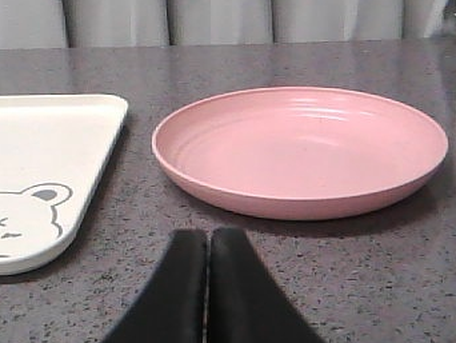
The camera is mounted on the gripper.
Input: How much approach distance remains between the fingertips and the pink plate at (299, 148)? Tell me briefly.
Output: The gripper's remaining advance to be level with the pink plate at (299, 148) is 34.2cm.
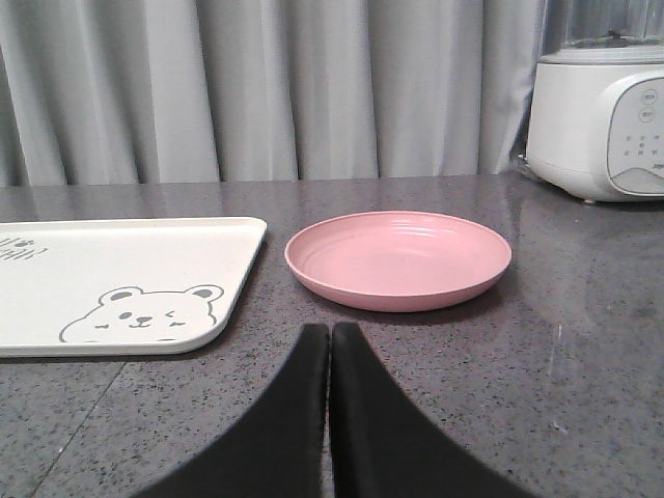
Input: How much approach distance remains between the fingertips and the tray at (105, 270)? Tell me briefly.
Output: The gripper's remaining advance to be level with the tray at (105, 270) is 35.1cm.
